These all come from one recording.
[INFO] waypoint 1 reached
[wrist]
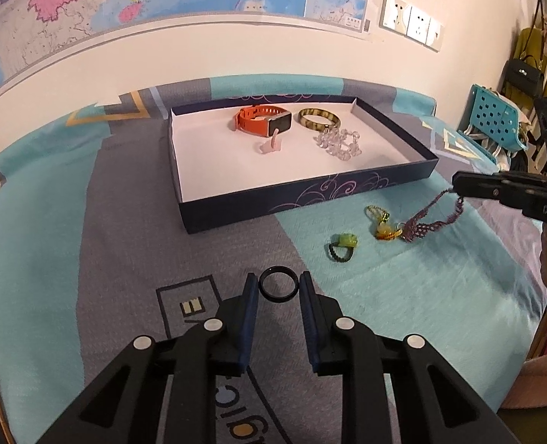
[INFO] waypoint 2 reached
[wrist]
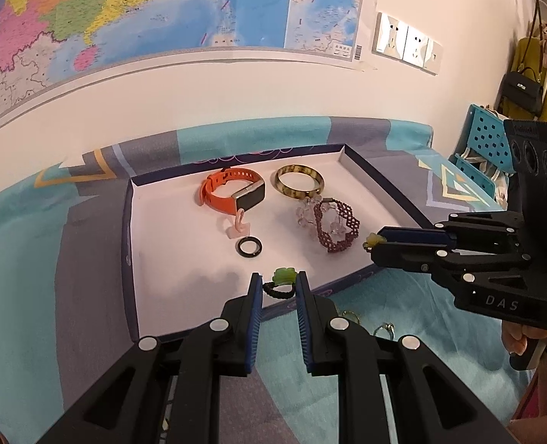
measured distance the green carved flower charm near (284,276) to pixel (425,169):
40.1 centimeters.
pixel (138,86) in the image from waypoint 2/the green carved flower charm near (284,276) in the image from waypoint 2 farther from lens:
Pixel (138,86) in the image from waypoint 2.
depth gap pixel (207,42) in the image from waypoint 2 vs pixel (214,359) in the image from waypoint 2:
16.6 centimeters.
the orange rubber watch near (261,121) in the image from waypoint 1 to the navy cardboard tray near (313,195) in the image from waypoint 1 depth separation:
5.9 centimeters.
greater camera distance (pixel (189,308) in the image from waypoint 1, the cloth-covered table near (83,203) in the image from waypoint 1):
The cloth-covered table near (83,203) in the image from waypoint 1.
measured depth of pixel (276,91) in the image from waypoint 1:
35.3 centimeters.
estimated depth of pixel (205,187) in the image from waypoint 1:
20.1 centimeters.
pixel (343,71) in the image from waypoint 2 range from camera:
33.4 centimeters.
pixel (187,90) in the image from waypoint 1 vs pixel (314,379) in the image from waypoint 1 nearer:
Pixel (314,379) in the image from waypoint 1.
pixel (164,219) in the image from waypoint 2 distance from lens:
22.7 centimeters.
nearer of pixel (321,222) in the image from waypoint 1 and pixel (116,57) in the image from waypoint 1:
Pixel (321,222) in the image from waypoint 1.
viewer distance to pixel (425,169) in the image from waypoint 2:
37.8 centimeters.
